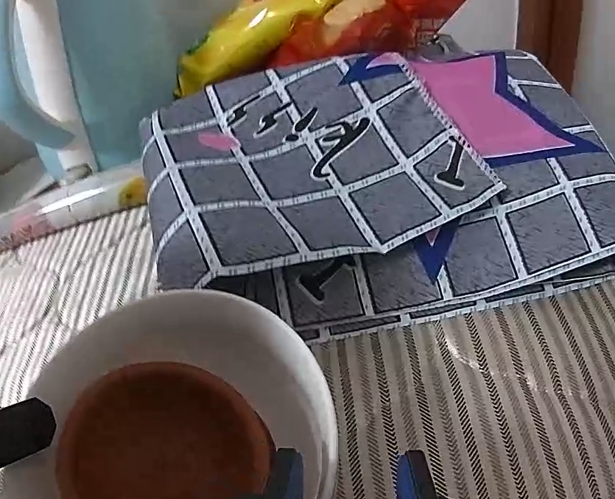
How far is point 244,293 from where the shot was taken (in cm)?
21.6

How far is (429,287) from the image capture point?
21.4 cm

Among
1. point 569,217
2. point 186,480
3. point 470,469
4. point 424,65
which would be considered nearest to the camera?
point 186,480

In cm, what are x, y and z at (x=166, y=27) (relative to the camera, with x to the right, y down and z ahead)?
(-12.1, -19.5, 34.4)

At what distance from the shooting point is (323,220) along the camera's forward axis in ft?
0.715

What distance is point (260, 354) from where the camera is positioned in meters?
0.152

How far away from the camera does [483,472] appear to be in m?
0.152

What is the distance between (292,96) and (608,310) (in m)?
0.213

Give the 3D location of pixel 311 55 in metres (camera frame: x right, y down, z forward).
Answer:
(0.000, -0.138, 0.301)

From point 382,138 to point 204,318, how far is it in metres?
0.146

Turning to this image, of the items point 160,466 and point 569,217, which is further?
point 569,217

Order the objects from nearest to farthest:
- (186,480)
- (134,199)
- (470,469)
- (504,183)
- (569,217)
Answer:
1. (186,480)
2. (470,469)
3. (569,217)
4. (504,183)
5. (134,199)

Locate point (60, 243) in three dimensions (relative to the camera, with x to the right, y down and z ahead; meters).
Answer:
(-0.189, -0.013, 0.314)

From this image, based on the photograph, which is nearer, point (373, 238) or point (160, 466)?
point (160, 466)

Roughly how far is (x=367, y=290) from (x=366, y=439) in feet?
0.240

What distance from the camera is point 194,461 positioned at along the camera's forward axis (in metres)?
0.132

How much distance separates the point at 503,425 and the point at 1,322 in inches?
12.52

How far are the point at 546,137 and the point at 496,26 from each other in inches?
11.65

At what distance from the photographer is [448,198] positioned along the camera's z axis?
0.220m

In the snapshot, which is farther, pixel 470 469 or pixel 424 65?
pixel 424 65

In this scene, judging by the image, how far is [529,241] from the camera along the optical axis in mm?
206

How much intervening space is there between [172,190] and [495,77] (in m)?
0.198

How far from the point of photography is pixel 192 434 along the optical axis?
0.137 m
